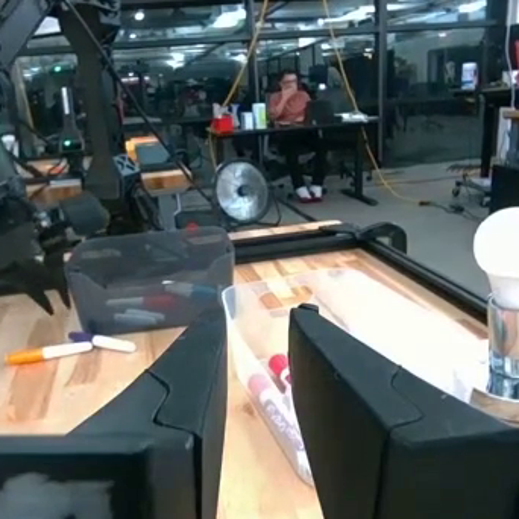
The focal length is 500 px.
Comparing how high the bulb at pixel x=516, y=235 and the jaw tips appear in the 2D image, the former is higher.
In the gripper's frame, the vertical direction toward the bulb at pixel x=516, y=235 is down.
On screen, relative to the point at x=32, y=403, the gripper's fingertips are higher.
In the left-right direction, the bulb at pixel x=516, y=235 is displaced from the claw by 21 centimetres to the right.
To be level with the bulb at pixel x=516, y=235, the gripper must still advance 24 centimetres.
